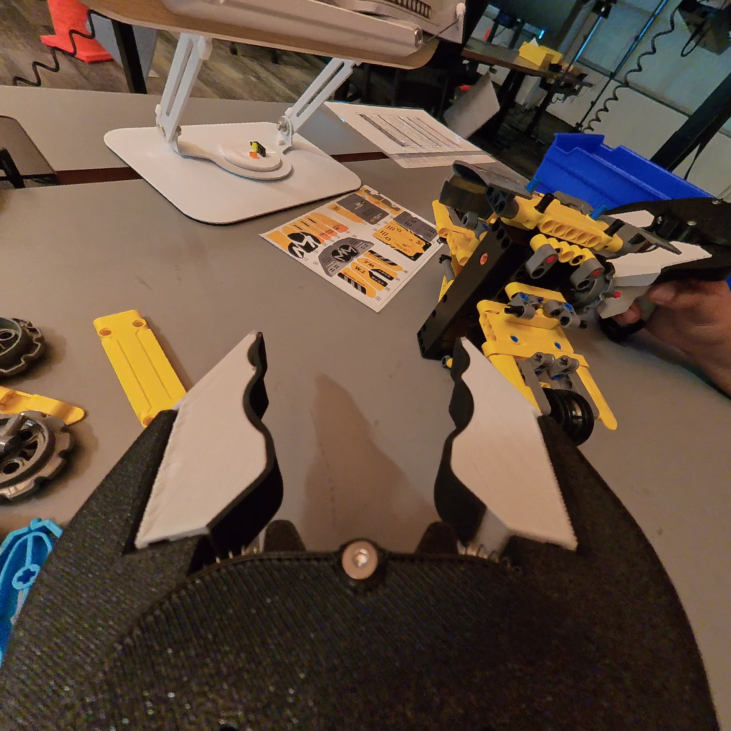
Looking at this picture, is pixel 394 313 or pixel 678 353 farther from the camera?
pixel 678 353

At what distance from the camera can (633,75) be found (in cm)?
463.0

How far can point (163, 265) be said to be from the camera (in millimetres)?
224

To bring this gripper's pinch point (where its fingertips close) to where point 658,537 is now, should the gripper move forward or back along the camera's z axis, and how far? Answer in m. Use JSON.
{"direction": "forward", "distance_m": 0.055}

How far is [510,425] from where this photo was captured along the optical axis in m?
0.08

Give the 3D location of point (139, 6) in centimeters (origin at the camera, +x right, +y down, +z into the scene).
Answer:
(-11.3, -17.9, 15.3)

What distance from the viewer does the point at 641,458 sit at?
0.25 metres

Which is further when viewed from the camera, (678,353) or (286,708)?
(678,353)

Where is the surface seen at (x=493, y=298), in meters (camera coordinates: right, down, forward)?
(0.079, -0.042, 0.190)

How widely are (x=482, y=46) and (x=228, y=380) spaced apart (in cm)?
369.0

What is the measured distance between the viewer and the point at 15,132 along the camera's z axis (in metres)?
0.26

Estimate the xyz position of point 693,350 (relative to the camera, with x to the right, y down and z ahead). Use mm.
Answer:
(343, -16, 320)

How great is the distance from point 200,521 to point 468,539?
5.8cm

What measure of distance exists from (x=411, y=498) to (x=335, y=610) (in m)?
0.14

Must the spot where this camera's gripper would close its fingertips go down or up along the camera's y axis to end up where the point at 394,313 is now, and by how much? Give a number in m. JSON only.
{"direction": "up", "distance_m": 0.031}

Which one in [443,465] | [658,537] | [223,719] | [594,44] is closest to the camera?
[223,719]

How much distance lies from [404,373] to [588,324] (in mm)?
258

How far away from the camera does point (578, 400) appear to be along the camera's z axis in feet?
0.51

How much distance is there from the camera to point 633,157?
0.49m

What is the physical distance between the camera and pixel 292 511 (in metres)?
0.15

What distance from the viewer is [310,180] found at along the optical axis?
351 mm

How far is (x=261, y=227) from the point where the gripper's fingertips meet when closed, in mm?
197

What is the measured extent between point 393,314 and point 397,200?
0.692 feet

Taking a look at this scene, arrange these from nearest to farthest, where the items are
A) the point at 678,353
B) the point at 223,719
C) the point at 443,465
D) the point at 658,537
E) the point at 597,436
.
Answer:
1. the point at 223,719
2. the point at 443,465
3. the point at 658,537
4. the point at 597,436
5. the point at 678,353

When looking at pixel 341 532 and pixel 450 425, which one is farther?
pixel 450 425

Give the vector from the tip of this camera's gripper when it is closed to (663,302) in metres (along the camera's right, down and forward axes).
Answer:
(0.262, -0.041, 0.117)
